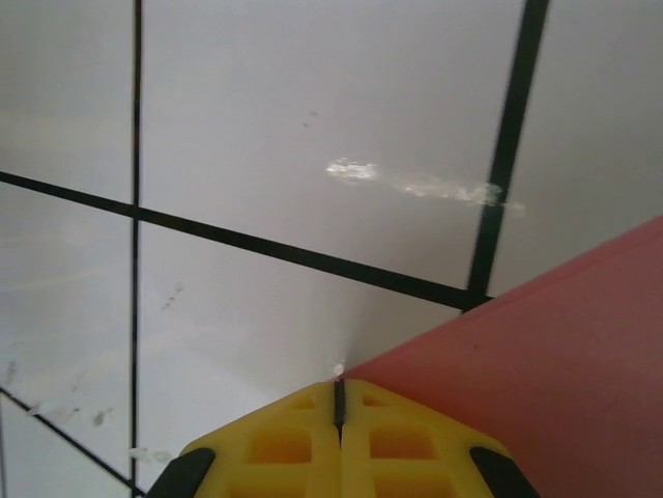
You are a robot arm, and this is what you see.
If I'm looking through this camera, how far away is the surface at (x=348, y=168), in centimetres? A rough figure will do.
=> 9 cm
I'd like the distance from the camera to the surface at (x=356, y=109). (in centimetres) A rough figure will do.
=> 8 cm
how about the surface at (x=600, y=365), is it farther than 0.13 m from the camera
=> no
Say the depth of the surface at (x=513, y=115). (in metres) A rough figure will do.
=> 0.07 m
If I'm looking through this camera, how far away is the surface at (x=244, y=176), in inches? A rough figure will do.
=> 4 in
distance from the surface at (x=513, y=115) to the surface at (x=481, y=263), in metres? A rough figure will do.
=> 0.03 m
